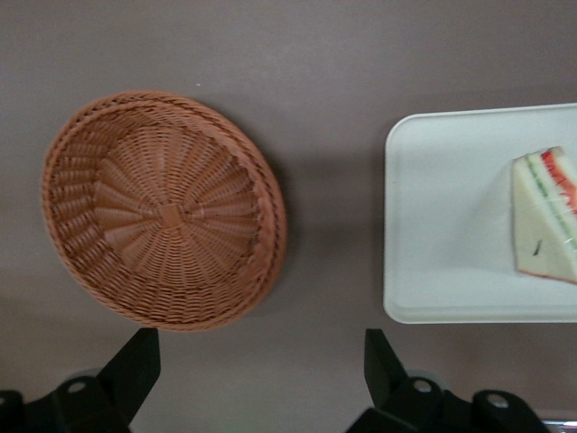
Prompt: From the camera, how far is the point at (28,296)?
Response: Around 52.6 centimetres.

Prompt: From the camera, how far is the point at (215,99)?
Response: Around 40.3 centimetres.

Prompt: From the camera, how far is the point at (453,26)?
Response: Around 35.5 centimetres.

